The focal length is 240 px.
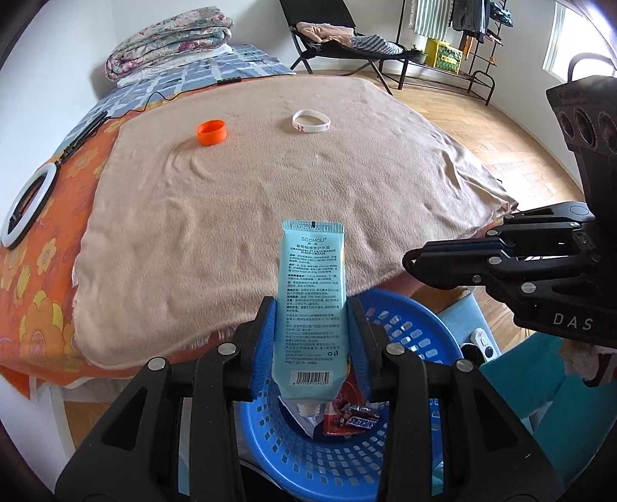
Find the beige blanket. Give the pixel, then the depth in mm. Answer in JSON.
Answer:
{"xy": [270, 193], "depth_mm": 248}

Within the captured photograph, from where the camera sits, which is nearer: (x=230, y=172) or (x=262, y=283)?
(x=262, y=283)

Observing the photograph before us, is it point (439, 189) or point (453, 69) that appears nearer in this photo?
point (439, 189)

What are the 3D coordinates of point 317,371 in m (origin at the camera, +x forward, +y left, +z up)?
(0.093, -0.003, -0.055)

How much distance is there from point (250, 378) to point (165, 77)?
1.21m

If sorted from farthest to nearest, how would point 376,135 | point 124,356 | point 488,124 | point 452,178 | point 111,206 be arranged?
point 488,124 → point 376,135 → point 452,178 → point 111,206 → point 124,356

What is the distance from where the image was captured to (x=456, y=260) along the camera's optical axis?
155 millimetres

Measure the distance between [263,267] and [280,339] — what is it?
10.7cm

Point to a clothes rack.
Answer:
(463, 39)

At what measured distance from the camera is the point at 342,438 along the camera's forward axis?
29.6 cm

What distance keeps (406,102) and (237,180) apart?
152.2 centimetres

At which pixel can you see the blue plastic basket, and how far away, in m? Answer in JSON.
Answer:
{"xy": [417, 328], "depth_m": 0.257}

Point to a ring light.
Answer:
[27,209]

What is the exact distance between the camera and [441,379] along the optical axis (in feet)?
0.20

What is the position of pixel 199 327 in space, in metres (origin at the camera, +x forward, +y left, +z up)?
(0.165, 0.087, -0.066)

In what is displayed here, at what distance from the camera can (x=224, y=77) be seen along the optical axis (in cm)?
60.9

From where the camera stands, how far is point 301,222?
0.14m

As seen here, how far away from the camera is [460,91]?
1.81 m

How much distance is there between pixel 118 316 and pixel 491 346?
2.311ft

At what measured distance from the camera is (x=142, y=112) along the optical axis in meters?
0.42

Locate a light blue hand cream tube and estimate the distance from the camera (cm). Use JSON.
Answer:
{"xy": [311, 309], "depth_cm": 10.9}

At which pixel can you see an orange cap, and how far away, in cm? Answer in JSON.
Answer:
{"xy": [211, 132], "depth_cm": 28.6}

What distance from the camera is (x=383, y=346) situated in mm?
78
